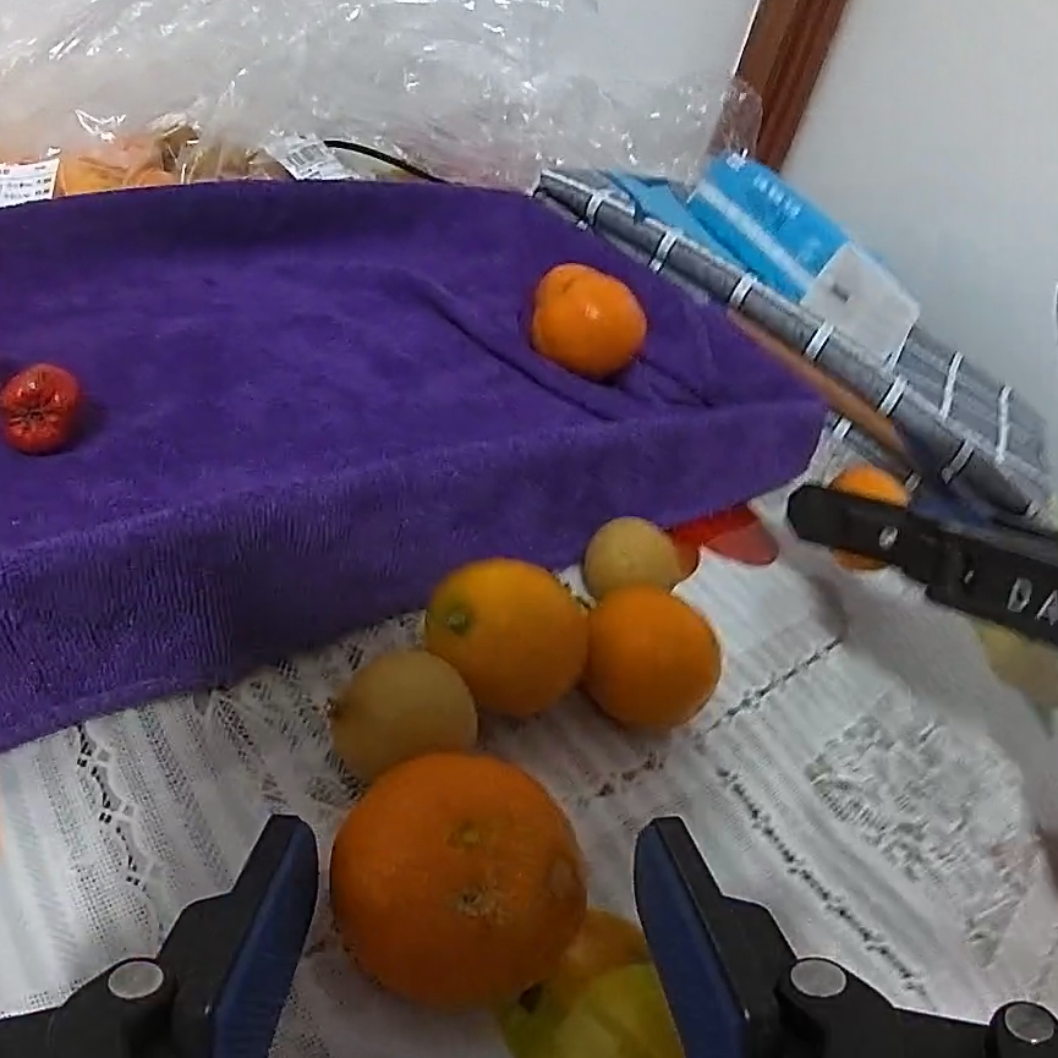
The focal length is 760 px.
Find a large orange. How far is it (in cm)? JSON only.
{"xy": [458, 866], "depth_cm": 10.4}
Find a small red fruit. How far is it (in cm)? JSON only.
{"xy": [43, 398], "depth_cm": 16.3}
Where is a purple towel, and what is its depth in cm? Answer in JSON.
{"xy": [328, 414], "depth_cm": 21.5}
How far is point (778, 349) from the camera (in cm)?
31.4
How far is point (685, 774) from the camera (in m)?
0.167
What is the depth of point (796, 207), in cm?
35.8
